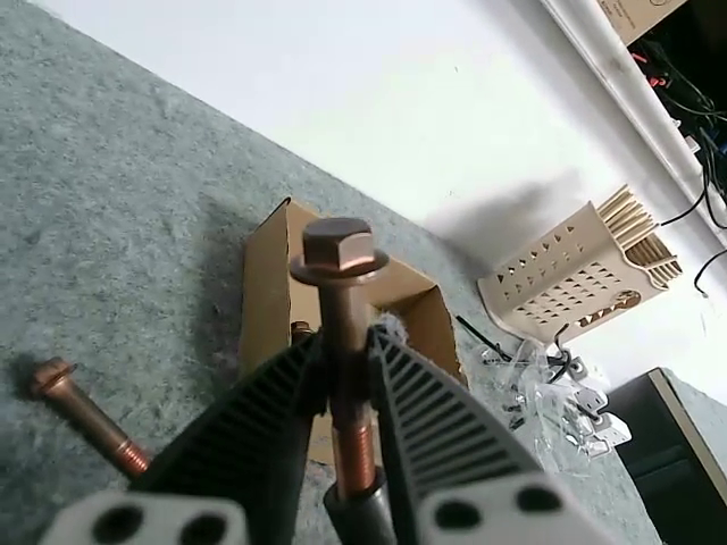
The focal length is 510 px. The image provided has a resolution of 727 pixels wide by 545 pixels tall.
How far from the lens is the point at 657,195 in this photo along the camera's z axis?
632mm

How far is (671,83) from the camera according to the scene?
0.572 meters

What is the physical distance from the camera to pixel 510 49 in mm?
451

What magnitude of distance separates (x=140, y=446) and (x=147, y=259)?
0.352 ft

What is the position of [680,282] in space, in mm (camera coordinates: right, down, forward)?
(455, 12, 737)

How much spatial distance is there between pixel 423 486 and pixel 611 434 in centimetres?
52.7

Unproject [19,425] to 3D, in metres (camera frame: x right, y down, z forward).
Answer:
(-0.131, 0.058, 0.196)

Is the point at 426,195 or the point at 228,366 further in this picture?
the point at 426,195

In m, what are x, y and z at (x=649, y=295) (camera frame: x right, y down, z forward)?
(0.306, 0.024, 0.551)

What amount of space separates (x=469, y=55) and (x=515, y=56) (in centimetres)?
4.3

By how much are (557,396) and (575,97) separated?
29.4 cm

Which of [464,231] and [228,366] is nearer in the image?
[228,366]

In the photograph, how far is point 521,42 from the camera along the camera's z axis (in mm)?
448

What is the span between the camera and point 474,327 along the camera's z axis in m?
0.540

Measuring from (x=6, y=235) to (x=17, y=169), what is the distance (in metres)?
0.045

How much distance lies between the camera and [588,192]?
0.619m

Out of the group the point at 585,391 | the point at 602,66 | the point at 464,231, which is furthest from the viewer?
the point at 464,231

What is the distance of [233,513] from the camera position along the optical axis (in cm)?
7.4

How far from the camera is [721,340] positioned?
0.903 metres

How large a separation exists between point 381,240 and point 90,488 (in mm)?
351

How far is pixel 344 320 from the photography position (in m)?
0.106

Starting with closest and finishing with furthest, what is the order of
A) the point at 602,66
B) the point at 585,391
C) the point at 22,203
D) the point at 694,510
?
1. the point at 22,203
2. the point at 602,66
3. the point at 585,391
4. the point at 694,510

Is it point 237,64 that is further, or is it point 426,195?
point 426,195
